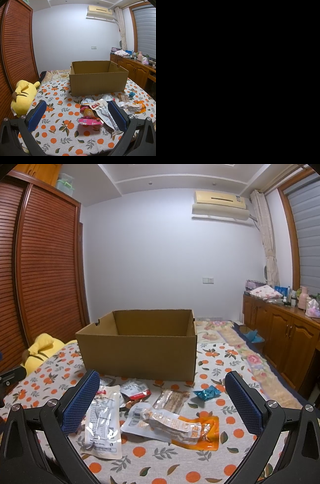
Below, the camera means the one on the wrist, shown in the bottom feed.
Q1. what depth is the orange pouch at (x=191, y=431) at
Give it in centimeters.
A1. 19cm

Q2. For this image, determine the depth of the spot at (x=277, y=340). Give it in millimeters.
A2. 1220mm

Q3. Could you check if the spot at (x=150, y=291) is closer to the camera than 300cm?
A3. yes

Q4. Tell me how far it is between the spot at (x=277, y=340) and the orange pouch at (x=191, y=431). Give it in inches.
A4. 62in

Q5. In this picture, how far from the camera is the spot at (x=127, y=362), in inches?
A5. 14in

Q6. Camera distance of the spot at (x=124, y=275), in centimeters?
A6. 212cm

